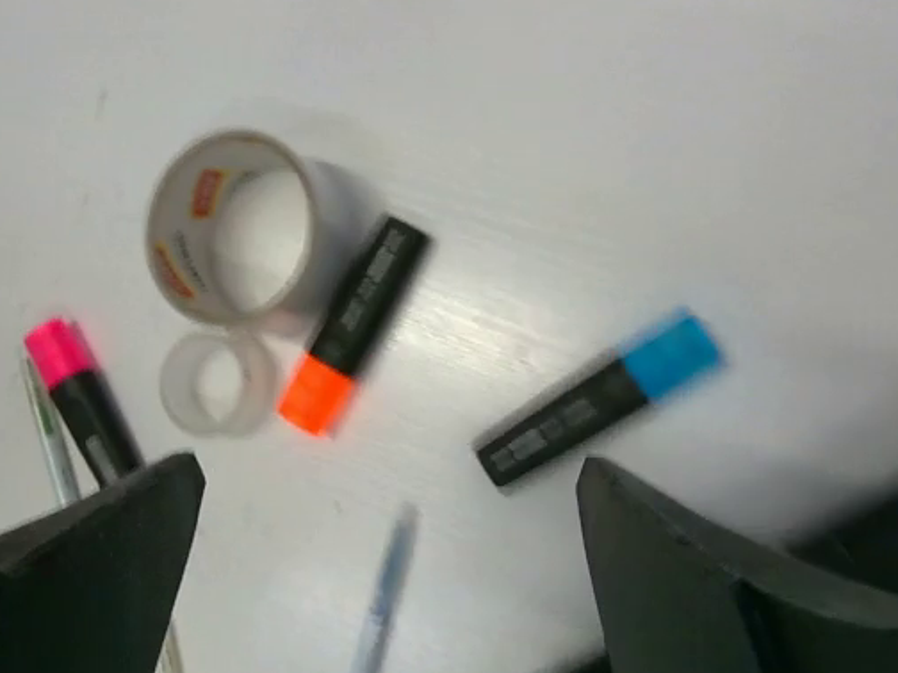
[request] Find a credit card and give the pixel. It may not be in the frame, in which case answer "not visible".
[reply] not visible
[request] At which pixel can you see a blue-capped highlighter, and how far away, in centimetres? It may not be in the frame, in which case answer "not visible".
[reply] (595, 399), 28 cm
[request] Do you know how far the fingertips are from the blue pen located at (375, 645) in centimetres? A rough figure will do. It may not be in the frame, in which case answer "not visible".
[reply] 21 cm.
